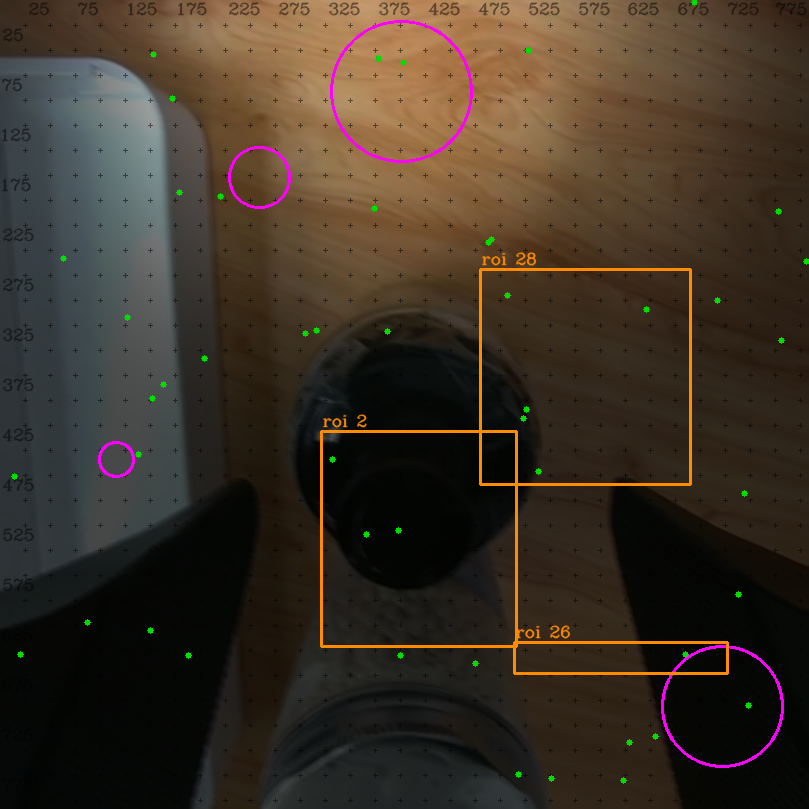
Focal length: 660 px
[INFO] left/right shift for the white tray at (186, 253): Left by 8.1 centimetres.
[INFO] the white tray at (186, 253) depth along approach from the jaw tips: 9.1 centimetres.
